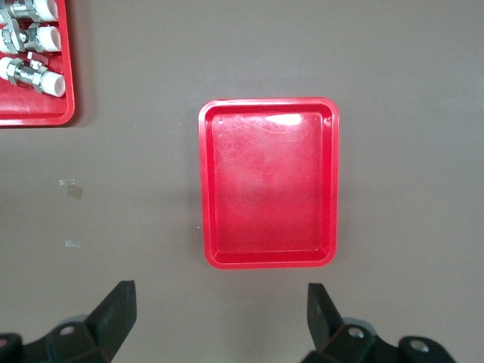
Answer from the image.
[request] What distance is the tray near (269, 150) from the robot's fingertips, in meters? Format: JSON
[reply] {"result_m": 0.442}
